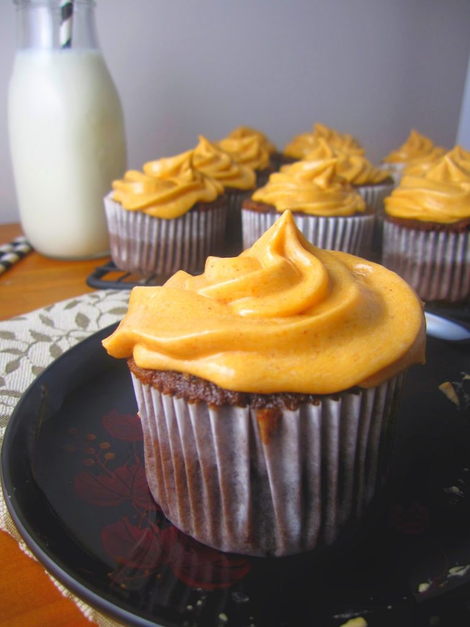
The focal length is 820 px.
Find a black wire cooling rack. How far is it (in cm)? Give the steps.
Pixel: (119, 278)
Edge pixels: (87, 277), (164, 280)
Size in pixels = sqrt((164 - 87)^2 + (280 - 277)^2) = 77 px
Actual size ≈ 3.7 cm
Distance = focal length * actual size / size in pixels = 820 * 3.7 / 77 = 39.4 cm
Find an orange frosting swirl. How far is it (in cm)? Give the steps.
Pixel: (278, 319)
Edge pixels: (105, 339), (421, 316)
Size in pixels = sqrt((421 - 105)^2 + (339 - 316)^2) = 317 px
Actual size ≈ 7.3 cm
Distance = focal length * actual size / size in pixels = 820 * 7.3 / 317 = 18.9 cm
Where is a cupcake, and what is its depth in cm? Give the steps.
Pixel: (268, 392)
Edge pixels: (221, 550), (314, 246)
Size in pixels = sqrt((314 - 221)^2 + (550 - 246)^2) = 318 px
Actual size ≈ 7.4 cm
Distance = focal length * actual size / size in pixels = 820 * 7.4 / 318 = 19.1 cm
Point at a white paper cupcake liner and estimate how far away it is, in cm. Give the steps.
Pixel: (269, 471)
Edge pixels: (147, 474), (388, 460)
Size in pixels = sqrt((388 - 147)^2 + (474 - 460)^2) = 241 px
Actual size ≈ 5.7 cm
Distance = focal length * actual size / size in pixels = 820 * 5.7 / 241 = 19.4 cm
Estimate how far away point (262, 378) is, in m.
0.18
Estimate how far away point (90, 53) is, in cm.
38.9
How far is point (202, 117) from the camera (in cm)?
53.6
